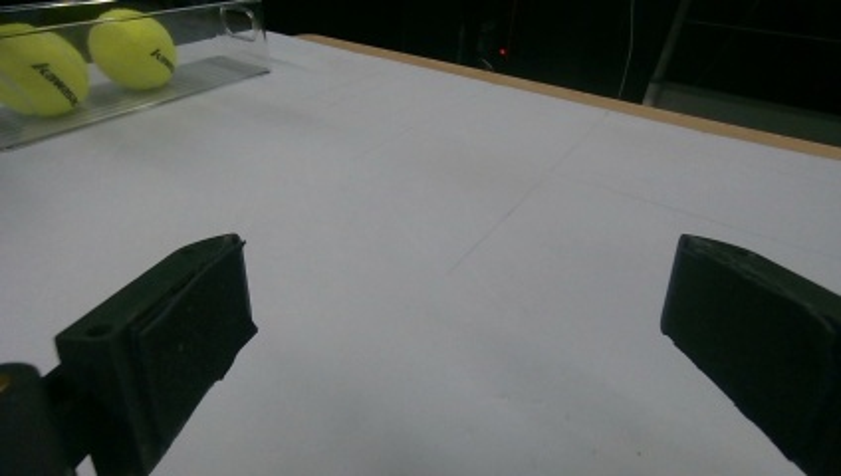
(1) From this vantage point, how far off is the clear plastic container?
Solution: 0.314m
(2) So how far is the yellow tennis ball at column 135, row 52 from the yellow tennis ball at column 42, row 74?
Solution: 0.065m
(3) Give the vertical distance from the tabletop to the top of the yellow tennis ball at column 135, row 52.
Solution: 0.070m
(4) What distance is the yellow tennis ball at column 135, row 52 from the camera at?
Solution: 0.346m
